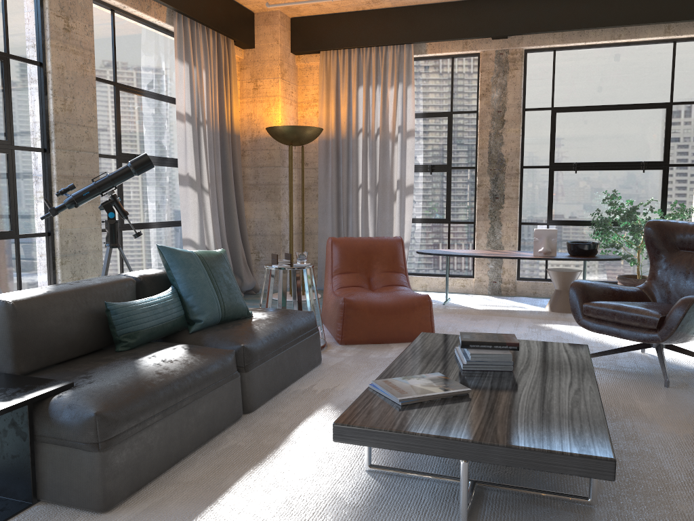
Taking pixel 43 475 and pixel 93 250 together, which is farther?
pixel 93 250

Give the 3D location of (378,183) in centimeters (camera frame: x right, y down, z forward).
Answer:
(36, -88, 689)

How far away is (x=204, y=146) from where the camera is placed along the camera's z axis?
19.7ft

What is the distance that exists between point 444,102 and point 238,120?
235cm

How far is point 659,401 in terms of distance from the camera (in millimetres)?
3250

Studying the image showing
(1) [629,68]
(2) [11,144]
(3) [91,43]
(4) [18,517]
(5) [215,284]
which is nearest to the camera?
(4) [18,517]

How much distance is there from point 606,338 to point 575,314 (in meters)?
0.95

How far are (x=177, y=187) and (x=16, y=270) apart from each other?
2.08 metres

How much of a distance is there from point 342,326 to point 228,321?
124 cm

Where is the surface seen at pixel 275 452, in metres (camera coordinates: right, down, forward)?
(-0.31, 0.82, 2.56)

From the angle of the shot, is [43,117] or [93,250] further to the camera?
[93,250]

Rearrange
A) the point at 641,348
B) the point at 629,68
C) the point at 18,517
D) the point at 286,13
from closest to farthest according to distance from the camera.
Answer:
the point at 18,517 → the point at 641,348 → the point at 629,68 → the point at 286,13

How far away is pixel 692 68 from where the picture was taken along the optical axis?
19.9 ft

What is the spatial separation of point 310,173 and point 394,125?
126 cm

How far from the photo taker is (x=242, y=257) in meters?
6.61

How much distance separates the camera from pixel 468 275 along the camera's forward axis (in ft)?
22.9

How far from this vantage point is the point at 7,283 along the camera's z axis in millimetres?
4223

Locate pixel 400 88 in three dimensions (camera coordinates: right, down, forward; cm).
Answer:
(62, -196, 686)

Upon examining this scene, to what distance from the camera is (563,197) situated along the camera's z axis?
6575mm

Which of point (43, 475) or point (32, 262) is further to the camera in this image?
point (32, 262)

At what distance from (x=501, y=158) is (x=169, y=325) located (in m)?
4.69

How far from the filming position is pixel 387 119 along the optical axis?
22.5 ft

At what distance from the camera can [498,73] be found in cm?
658
